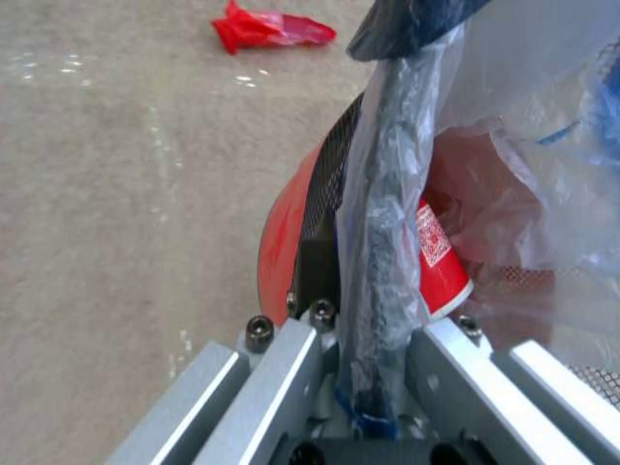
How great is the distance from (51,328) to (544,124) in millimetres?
457

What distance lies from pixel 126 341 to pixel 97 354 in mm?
30

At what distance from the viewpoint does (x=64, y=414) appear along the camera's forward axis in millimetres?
324

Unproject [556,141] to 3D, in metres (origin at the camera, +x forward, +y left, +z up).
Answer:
(0.164, -0.130, 0.036)

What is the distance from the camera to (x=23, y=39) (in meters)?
0.415

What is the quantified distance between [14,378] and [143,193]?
197 millimetres

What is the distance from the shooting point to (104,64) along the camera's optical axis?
17.62 inches

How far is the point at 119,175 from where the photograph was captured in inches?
16.25

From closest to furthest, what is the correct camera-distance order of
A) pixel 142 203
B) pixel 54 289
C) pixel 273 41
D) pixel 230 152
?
pixel 54 289
pixel 142 203
pixel 230 152
pixel 273 41

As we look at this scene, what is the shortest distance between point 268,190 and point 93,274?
0.244m

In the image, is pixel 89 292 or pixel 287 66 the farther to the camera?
pixel 287 66

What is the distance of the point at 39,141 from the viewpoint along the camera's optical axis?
1.272 ft

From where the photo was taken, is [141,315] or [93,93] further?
[93,93]

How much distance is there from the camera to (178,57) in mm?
497

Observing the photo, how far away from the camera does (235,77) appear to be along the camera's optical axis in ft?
1.732

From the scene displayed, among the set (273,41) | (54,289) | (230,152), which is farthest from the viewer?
(273,41)

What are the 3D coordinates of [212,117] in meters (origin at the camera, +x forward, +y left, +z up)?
(0.489, 0.152, 0.133)

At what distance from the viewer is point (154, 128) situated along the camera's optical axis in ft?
1.473

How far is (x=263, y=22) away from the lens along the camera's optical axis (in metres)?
0.536

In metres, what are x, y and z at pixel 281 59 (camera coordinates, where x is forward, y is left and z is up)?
(0.577, 0.051, 0.237)

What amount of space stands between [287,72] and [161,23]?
0.702ft

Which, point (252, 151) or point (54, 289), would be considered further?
point (252, 151)

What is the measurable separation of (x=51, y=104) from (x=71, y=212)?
119 millimetres
